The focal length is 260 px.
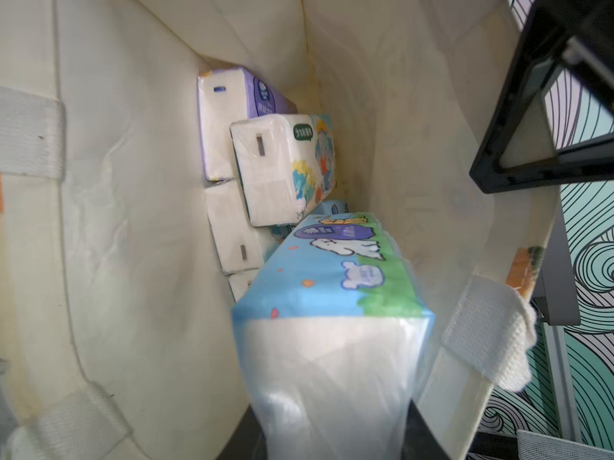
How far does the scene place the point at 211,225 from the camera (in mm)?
247

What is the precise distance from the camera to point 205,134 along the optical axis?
0.241 meters

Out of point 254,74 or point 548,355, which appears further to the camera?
point 548,355

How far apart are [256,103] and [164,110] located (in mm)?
76

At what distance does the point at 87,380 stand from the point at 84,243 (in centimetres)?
6.7

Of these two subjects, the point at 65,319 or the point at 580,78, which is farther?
the point at 65,319

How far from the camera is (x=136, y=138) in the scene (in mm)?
183

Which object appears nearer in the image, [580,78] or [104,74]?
[580,78]

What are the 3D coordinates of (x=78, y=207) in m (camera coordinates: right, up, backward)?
(-0.121, 0.011, -0.148)

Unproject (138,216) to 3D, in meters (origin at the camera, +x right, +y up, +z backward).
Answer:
(-0.112, 0.009, -0.182)

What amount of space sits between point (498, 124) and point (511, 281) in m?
0.071

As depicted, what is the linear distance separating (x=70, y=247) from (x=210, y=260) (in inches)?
4.42

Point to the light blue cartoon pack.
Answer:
[330,279]

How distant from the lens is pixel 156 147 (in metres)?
0.200

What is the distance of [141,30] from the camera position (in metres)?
0.185

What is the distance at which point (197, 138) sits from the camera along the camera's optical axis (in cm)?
24.2

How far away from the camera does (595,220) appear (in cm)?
42.9

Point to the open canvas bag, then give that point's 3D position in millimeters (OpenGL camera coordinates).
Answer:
(142, 224), at (-111, 4, -186)

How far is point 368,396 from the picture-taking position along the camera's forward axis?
0.063m
